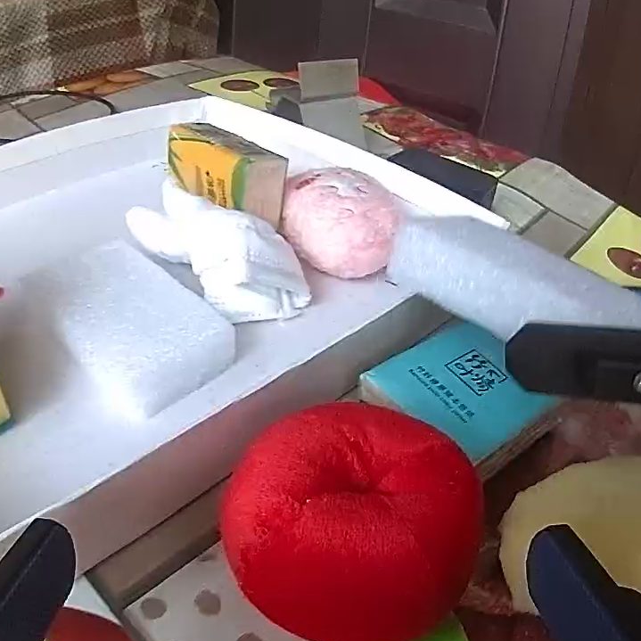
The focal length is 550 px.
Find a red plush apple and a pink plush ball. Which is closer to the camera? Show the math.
Red plush apple: at (352, 520), depth: about 11.8 cm
Pink plush ball: at (343, 221), depth: about 23.8 cm
Depths: 11.8 < 23.8
Closer to the camera: red plush apple
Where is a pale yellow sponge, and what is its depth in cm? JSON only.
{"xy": [620, 529], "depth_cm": 11.3}
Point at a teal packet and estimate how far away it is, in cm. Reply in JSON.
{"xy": [459, 386], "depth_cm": 17.9}
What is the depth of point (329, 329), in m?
0.233
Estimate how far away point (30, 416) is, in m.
0.182
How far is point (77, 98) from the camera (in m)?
0.468
